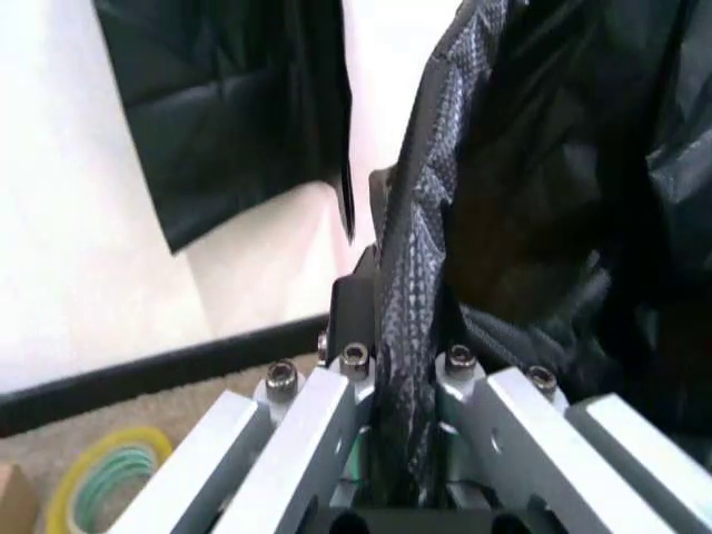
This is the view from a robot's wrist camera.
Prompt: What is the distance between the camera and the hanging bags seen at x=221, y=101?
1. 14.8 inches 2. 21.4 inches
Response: 1

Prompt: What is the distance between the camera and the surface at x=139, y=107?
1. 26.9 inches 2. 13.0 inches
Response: 2

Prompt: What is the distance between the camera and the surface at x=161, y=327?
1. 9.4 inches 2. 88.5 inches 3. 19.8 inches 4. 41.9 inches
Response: 3

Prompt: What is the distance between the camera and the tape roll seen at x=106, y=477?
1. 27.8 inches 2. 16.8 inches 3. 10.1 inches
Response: 2

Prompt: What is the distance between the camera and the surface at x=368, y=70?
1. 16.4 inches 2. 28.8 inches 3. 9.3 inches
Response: 1

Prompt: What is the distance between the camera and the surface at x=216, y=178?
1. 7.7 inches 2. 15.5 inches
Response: 2

